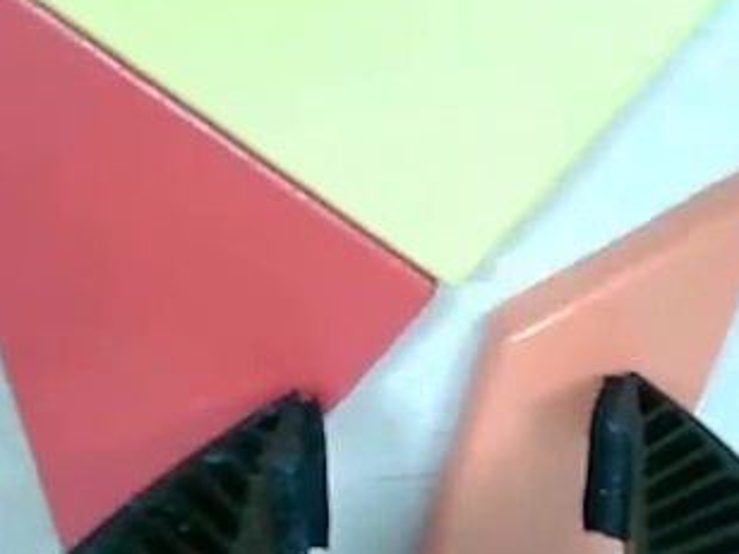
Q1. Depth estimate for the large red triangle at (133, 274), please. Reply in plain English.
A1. 12.9 cm or so.

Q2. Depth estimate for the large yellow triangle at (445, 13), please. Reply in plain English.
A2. 11.5 cm or so.

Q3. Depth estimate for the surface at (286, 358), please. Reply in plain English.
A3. 13.3 cm or so.

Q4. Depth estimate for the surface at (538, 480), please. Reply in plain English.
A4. 14.1 cm or so.

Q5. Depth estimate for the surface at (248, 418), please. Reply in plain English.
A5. 12.6 cm or so.

